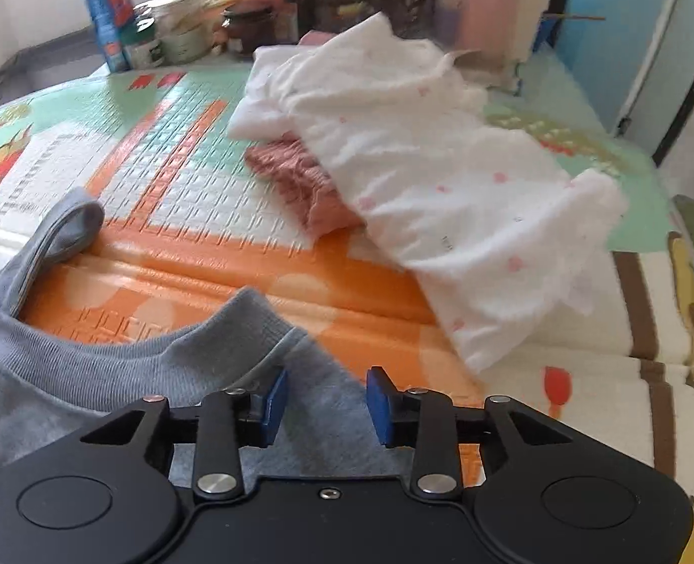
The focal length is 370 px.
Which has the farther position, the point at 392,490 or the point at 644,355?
the point at 644,355

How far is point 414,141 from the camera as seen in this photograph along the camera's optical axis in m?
0.20

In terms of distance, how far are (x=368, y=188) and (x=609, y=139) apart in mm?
363

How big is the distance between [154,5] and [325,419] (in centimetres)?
50.4

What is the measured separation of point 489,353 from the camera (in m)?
0.18

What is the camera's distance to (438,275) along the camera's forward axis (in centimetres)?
18.2

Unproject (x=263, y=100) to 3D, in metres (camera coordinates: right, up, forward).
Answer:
(-0.060, 0.133, 0.248)

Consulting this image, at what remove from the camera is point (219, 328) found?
0.512 feet

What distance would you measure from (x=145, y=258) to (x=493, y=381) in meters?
0.23

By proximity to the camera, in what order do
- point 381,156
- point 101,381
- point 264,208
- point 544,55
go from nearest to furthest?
point 101,381, point 381,156, point 264,208, point 544,55

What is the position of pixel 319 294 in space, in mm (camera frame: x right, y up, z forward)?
(-16, -7, 223)

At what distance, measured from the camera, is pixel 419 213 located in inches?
7.37

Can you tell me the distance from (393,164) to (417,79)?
0.08m

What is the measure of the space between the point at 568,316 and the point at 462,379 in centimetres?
9.0

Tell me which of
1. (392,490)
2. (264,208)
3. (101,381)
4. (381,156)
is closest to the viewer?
(392,490)

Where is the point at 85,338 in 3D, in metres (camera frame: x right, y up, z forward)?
(-0.167, -0.035, 0.197)

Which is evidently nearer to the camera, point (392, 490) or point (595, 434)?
point (392, 490)

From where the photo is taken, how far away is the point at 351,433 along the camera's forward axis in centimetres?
14.2

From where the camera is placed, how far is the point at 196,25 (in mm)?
392

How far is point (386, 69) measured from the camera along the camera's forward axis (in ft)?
0.73

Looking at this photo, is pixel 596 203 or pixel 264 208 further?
pixel 264 208

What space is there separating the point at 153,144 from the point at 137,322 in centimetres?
18.8

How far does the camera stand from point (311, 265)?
0.768 ft
